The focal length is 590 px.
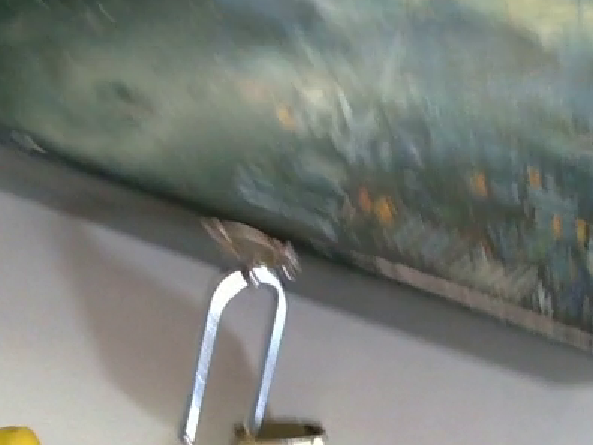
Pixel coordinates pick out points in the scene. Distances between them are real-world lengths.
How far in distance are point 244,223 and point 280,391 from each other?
92 millimetres

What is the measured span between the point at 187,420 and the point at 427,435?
0.083 metres

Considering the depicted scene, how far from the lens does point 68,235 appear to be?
21.7cm

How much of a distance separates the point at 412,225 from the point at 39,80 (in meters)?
0.093

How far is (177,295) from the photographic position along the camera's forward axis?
0.212m

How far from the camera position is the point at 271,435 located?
18.1cm

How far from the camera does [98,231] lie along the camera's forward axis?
0.218 m

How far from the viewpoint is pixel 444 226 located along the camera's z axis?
13.3 cm

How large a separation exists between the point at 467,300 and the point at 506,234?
0.018 metres

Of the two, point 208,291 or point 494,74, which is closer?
point 494,74

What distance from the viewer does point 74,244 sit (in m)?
0.216

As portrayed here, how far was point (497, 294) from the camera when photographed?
0.129 m

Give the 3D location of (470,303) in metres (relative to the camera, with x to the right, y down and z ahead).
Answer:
(0.039, 0.018, 0.128)

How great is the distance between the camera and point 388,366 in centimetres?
20.7

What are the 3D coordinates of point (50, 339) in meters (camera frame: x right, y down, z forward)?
(-0.085, 0.041, 0.207)

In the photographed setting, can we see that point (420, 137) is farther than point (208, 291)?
No
